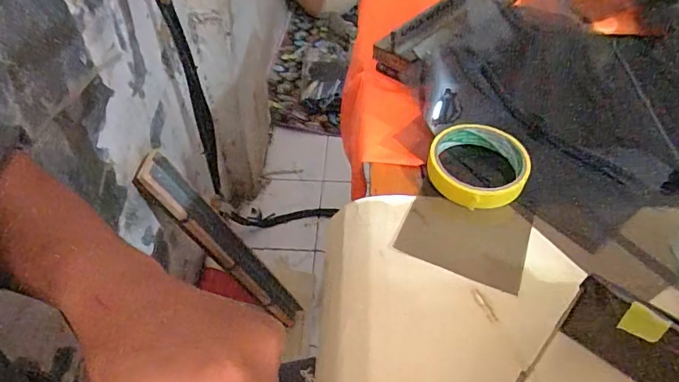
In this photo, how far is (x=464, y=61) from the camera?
1.616ft

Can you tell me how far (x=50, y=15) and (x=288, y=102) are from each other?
1.349 metres

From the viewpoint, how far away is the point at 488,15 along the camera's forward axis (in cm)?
49.4

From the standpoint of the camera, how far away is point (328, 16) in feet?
8.124

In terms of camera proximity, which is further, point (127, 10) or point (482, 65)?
point (127, 10)

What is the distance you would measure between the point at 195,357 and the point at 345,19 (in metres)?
2.475

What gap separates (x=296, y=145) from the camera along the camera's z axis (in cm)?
185.1

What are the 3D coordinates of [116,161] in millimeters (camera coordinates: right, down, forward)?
(-395, -52, 798)

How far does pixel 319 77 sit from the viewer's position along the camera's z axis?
2145 mm

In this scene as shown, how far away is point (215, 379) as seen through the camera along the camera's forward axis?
0.178 metres

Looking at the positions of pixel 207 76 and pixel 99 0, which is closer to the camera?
pixel 99 0

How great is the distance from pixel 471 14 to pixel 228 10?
0.764 metres

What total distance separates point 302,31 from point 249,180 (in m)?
1.282

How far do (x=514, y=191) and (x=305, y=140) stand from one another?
1.521 metres

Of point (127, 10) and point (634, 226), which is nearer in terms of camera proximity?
point (634, 226)

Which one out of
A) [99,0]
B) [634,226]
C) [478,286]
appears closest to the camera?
[478,286]

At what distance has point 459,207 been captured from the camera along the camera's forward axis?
39.7 centimetres

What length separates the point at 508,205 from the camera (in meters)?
0.399

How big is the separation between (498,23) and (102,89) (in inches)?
24.08

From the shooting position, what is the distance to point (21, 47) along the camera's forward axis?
54.5 cm

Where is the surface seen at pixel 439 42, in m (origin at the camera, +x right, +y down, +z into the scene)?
(0.116, -0.173, 0.523)

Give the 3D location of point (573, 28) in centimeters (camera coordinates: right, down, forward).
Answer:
(26.5, -18.4, 51.1)

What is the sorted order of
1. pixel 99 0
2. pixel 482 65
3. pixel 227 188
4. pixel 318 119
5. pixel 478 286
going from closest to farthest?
pixel 478 286 < pixel 482 65 < pixel 99 0 < pixel 227 188 < pixel 318 119
